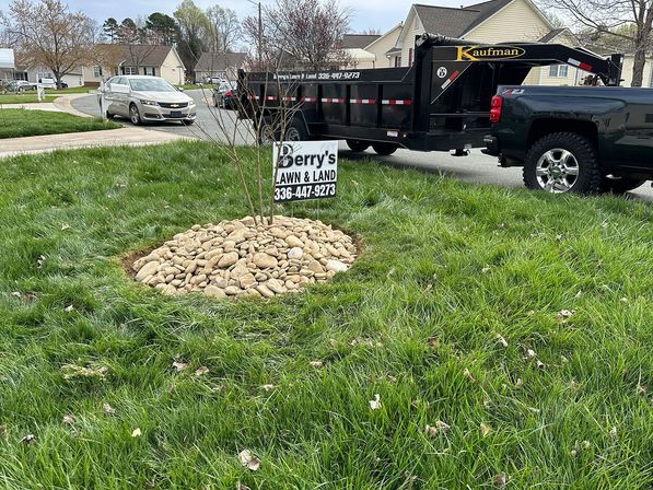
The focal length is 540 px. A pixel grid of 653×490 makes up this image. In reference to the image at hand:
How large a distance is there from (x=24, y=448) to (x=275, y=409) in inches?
39.7

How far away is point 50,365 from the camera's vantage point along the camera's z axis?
9.48ft

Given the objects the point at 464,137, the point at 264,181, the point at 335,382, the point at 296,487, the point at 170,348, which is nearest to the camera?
the point at 296,487

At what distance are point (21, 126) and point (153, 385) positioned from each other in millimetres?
13940

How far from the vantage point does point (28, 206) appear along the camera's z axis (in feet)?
19.8

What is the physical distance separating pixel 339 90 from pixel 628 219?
18.4 ft

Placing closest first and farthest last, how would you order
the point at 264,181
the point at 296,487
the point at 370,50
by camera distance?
1. the point at 296,487
2. the point at 264,181
3. the point at 370,50

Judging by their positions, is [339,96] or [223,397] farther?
[339,96]

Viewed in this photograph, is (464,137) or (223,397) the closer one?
(223,397)

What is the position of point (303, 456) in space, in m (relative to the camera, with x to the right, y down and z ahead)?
(-0.09, 0.82, 2.10)

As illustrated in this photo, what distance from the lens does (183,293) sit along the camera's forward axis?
3801 millimetres

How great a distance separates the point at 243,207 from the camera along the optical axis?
584cm

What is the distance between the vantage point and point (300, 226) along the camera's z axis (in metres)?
4.82

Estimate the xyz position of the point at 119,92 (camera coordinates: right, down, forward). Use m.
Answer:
(-7.05, -5.21, 18.70)

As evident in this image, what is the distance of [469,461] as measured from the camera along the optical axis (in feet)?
6.64

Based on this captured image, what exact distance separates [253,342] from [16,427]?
1.19 m

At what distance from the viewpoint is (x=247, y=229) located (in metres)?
4.61

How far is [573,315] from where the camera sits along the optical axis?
3089mm

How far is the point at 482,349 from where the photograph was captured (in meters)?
2.77

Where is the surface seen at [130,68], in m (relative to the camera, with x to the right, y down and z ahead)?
(-24.78, -22.39, 69.38)

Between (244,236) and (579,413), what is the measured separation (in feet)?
9.60

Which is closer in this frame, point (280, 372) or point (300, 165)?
point (280, 372)

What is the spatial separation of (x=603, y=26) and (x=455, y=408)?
2209cm
